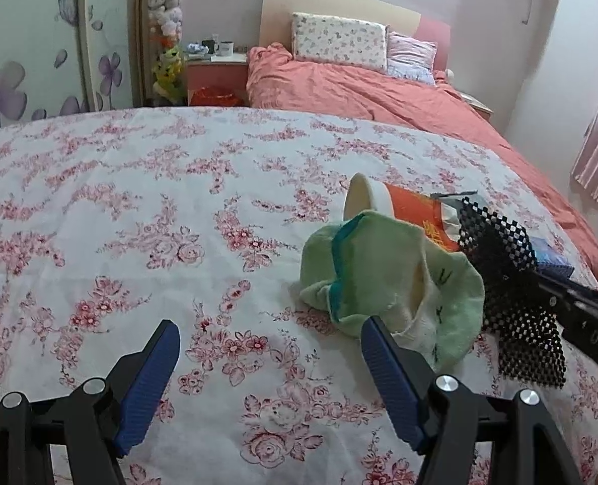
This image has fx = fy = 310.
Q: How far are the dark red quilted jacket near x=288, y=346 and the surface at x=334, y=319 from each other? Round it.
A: I don't see a dark red quilted jacket.
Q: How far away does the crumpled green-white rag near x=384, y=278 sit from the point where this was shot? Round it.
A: 15 centimeters
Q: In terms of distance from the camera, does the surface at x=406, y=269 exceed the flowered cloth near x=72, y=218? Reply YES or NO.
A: NO
